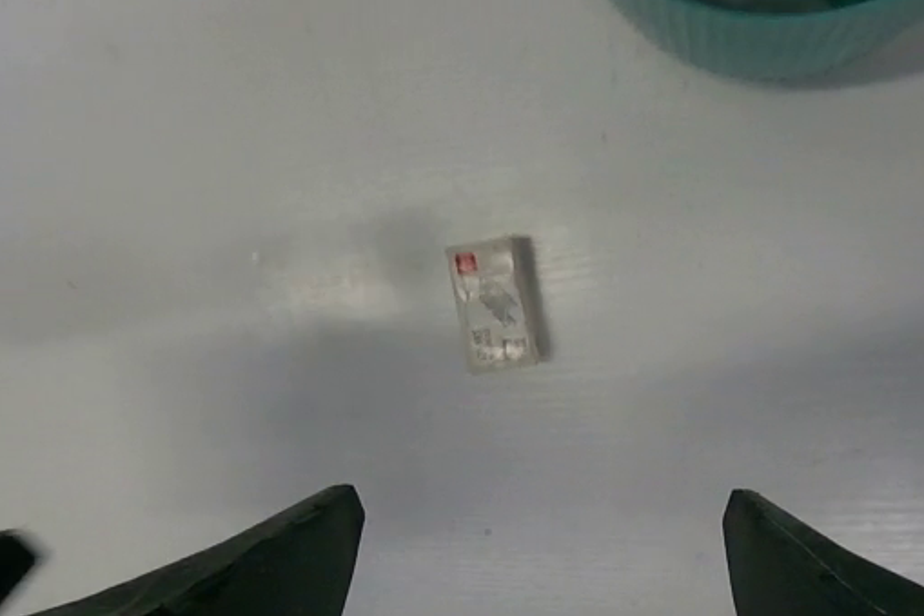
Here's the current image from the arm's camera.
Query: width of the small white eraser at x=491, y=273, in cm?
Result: 3.1 centimeters
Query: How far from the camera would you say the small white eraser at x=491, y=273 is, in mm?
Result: 296 millimeters
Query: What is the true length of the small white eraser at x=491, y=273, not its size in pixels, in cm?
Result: 5.3 centimeters
